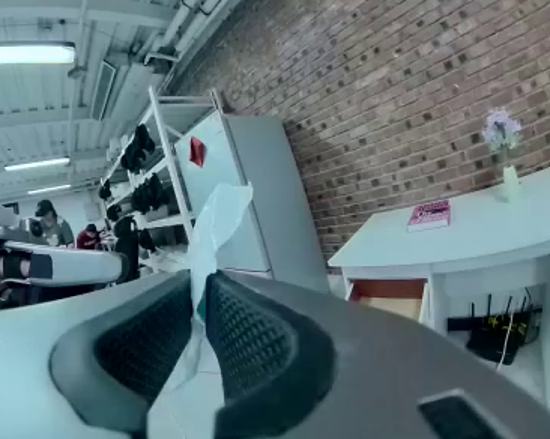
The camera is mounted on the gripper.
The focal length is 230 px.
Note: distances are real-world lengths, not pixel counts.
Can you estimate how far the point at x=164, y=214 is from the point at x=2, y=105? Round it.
2.8 m

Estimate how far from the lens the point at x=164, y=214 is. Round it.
2.1 m

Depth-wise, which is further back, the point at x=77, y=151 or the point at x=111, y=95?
the point at x=77, y=151

